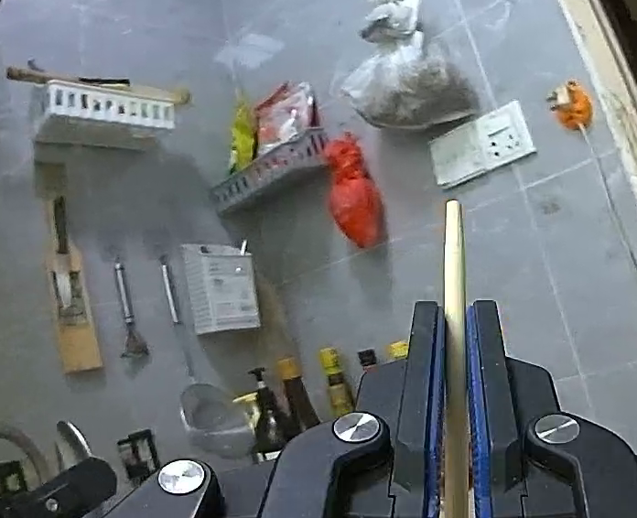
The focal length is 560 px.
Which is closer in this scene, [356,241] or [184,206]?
[356,241]

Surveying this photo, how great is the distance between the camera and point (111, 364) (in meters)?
0.90

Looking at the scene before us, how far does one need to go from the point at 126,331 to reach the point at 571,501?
94.5 cm

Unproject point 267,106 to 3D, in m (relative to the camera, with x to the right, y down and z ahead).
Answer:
(-0.109, -0.304, 1.118)

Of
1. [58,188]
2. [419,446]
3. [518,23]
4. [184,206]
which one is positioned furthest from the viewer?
[184,206]

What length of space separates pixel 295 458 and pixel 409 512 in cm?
1.8

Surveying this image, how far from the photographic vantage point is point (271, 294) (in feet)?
3.77

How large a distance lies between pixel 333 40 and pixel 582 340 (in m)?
0.72

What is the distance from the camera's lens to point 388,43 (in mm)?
864

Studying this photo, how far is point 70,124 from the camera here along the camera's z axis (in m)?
0.86

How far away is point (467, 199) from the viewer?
0.87 meters

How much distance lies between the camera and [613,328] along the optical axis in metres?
0.72

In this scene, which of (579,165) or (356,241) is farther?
(356,241)

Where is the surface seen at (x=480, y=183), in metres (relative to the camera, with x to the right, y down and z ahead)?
(0.251, -0.116, 0.847)

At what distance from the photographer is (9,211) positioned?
0.83m

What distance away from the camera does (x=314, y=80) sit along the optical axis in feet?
3.56

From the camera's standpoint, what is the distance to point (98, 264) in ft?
3.06

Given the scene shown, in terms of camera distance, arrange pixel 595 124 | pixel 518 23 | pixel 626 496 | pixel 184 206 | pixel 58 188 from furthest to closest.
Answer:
pixel 184 206 → pixel 58 188 → pixel 518 23 → pixel 595 124 → pixel 626 496

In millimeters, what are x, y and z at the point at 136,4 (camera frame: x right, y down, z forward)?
(-428, -535, 1116)

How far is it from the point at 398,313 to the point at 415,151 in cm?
28.2

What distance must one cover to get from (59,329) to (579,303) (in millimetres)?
804

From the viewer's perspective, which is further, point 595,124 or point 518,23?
point 518,23

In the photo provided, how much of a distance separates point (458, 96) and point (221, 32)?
2.318ft
